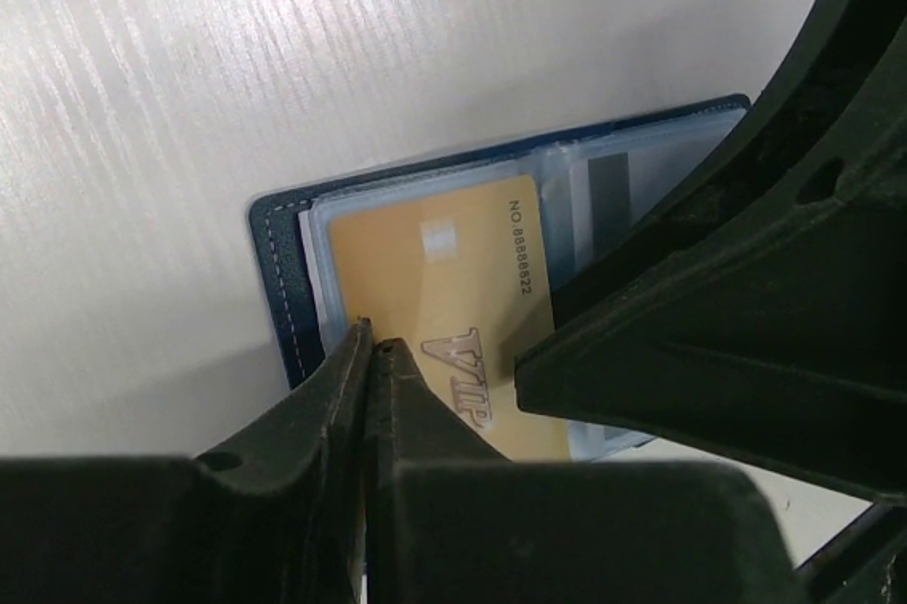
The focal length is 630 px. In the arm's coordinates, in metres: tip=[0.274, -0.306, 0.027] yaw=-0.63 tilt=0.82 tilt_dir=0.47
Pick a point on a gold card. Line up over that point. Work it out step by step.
Gold card: at (447, 274)
Where the gripper would land: (358, 340)
Offset right in the image ≈ 0.020 m
Offset up in the image ≈ 0.017 m
Image right, in the arm's axes = (cos(yaw), sin(yaw)) = (cos(-0.63), sin(-0.63)) = (0.808, -0.589)
Image up, in the arm's axes = (-sin(yaw), cos(yaw)) = (0.589, 0.808)
Move = offset right × image right + offset up × image up = 0.020 × (0.808, -0.589) + 0.017 × (0.589, 0.808) = (0.026, 0.002) m
Goal = tip + move = (0.274, -0.306) + (0.026, 0.002) = (0.300, -0.304) m
Length of the move = √(0.026² + 0.002²) = 0.026 m
Lined up already (within 0.02 m)? 0.026 ≥ 0.02, so no
